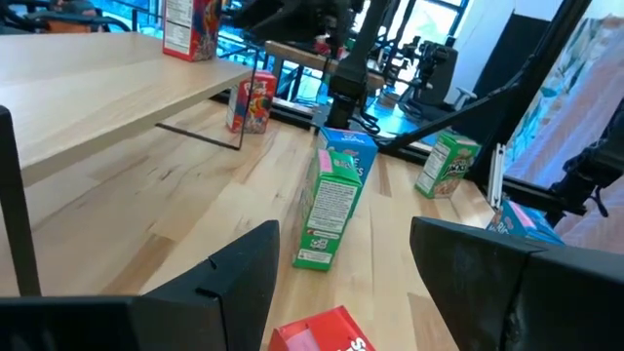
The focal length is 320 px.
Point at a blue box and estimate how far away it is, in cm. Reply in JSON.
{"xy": [519, 220], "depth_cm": 34.4}
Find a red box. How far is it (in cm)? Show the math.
Location: (191, 15)
Edges: (164, 28), (217, 31)
Apparent size = √((217 − 164)² + (31 − 28)²) = 53 px
True size ≈ 7.0 cm
Distance = focal length × true size ÷ apparent size = 320 × 7.0 ÷ 53 = 42.3 cm
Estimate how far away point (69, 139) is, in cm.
18.4
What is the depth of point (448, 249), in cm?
8.1
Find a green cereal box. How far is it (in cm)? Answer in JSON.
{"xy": [330, 193], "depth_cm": 31.0}
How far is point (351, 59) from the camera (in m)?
0.691
